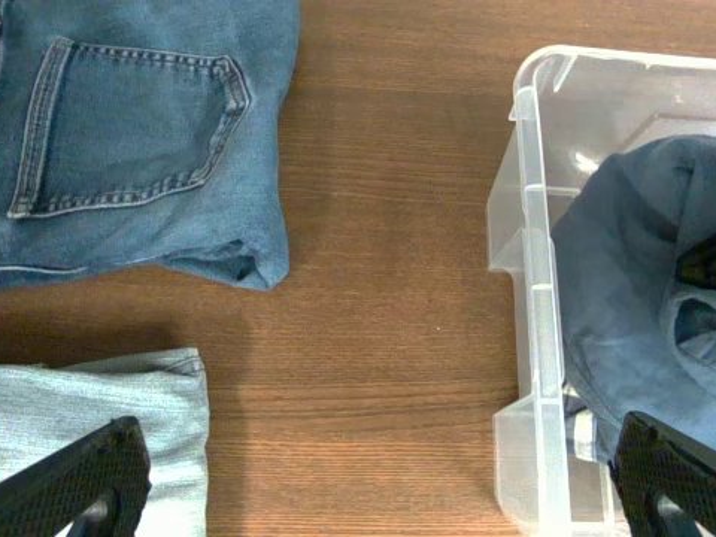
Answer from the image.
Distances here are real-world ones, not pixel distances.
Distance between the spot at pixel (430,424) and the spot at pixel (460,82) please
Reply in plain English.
Close to 28.3 cm.

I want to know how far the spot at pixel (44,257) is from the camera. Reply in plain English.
32.3 cm from the camera.

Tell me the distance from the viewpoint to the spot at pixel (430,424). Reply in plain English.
Somewhere near 32.6 cm.

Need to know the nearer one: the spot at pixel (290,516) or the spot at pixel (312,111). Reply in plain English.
That would be the spot at pixel (290,516).

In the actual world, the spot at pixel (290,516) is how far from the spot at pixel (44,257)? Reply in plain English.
Roughly 23.0 cm in a straight line.

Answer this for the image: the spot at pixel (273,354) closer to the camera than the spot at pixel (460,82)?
Yes

